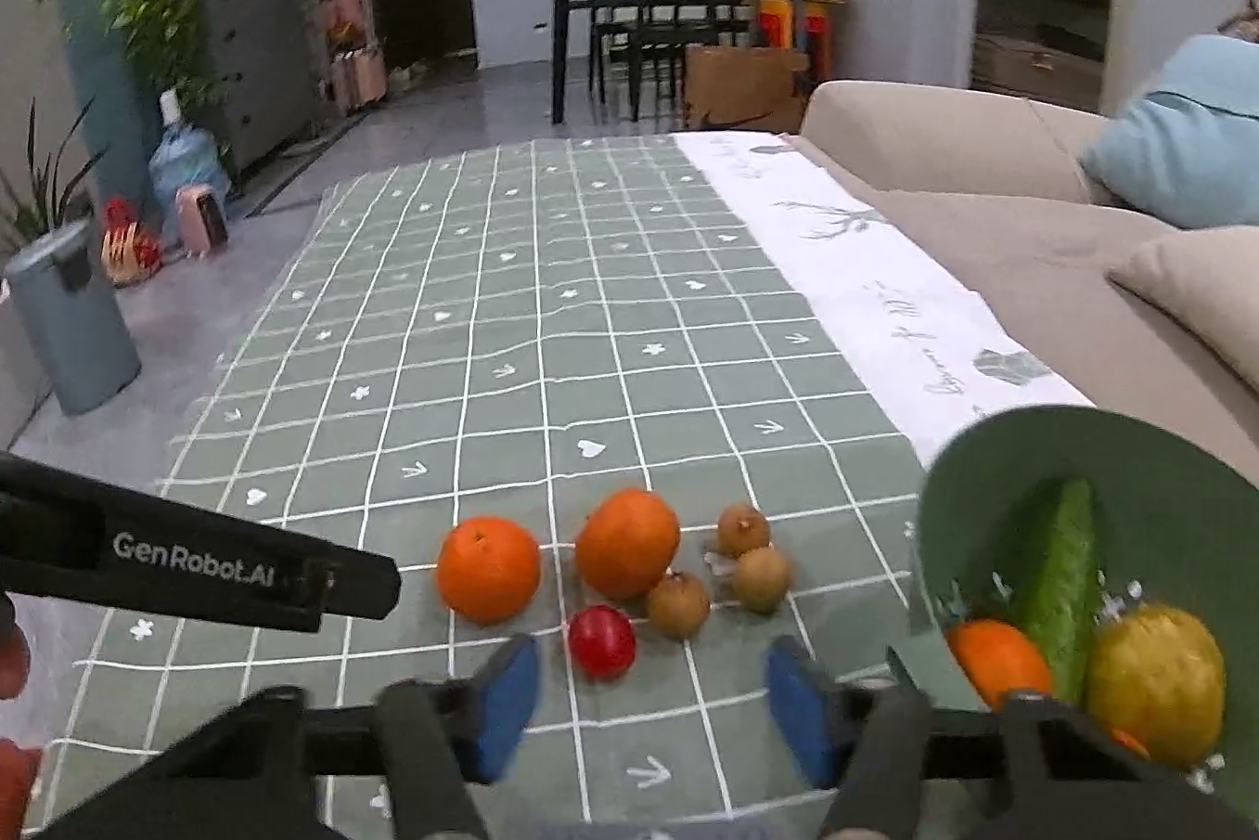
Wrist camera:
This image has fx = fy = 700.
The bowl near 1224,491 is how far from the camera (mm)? 234 mm
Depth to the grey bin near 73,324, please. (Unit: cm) 109.1 cm
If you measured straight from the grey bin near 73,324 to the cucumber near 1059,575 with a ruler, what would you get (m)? 1.715 m
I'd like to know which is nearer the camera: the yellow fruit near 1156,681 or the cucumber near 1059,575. The yellow fruit
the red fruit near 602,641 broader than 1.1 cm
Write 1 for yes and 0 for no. 1
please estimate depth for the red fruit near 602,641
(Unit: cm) 25.9 cm
